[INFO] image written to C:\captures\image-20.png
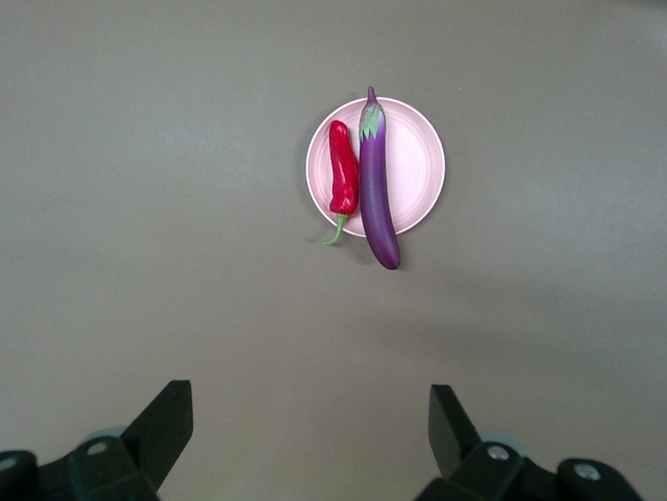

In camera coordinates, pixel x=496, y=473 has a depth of 10 cm.
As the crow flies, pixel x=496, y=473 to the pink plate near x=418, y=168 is 54 cm.
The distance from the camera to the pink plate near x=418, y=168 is 60 cm.
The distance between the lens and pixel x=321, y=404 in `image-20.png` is 65 cm.
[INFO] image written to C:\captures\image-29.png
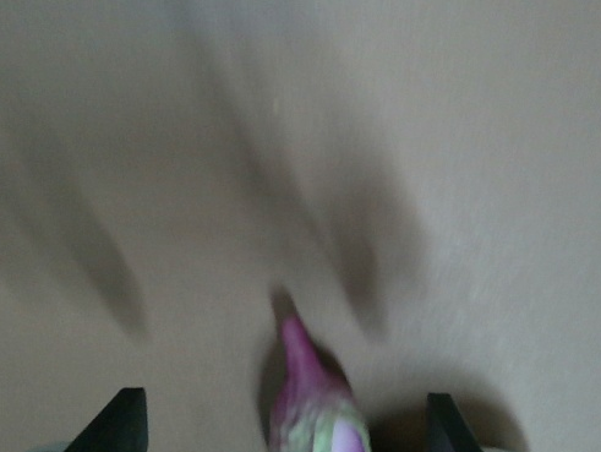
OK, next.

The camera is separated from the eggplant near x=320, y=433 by 16 cm.
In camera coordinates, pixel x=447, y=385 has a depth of 19 cm.
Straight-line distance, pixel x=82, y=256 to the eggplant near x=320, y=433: 11 cm.
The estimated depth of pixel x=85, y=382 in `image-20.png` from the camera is 66 cm.
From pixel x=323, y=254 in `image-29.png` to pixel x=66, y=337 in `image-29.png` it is 10 cm.
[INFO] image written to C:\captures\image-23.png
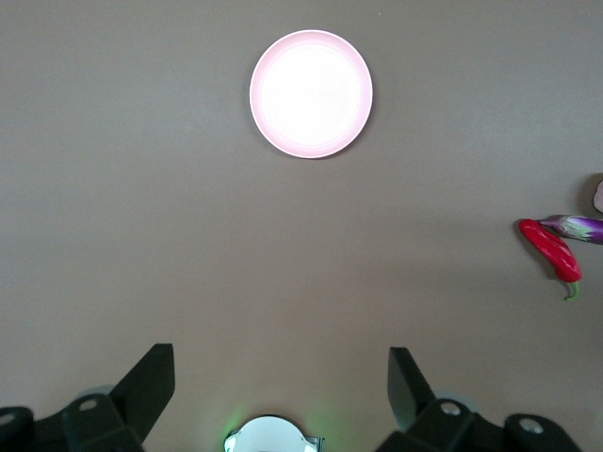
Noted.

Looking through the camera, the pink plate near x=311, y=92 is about 61 cm away.
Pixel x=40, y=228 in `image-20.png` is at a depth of 63 cm.
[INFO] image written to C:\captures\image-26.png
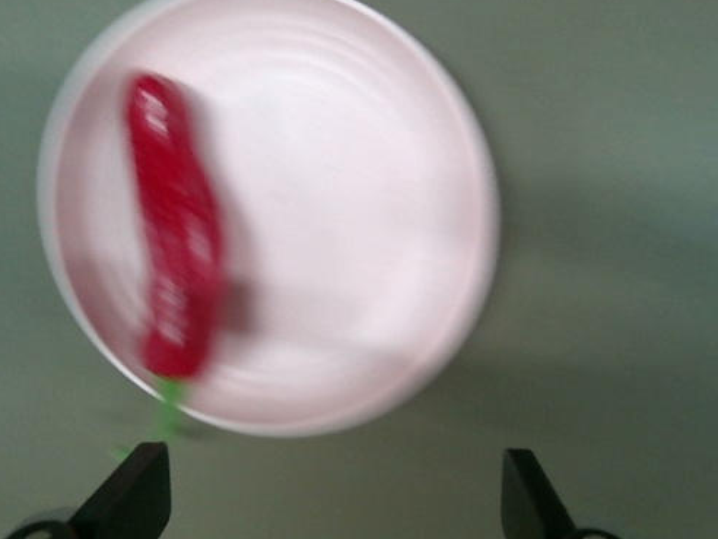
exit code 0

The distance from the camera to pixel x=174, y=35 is 25 cm.
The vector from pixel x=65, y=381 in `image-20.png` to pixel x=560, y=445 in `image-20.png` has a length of 81 cm.
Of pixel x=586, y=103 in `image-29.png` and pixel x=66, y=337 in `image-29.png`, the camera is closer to pixel x=586, y=103 in `image-29.png`.
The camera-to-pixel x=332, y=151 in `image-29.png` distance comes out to 16 cm.
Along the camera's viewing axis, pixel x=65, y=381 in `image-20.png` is 66 cm out.
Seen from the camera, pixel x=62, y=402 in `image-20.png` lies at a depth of 67 cm.
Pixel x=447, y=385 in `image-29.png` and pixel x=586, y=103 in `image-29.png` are 12 cm apart.
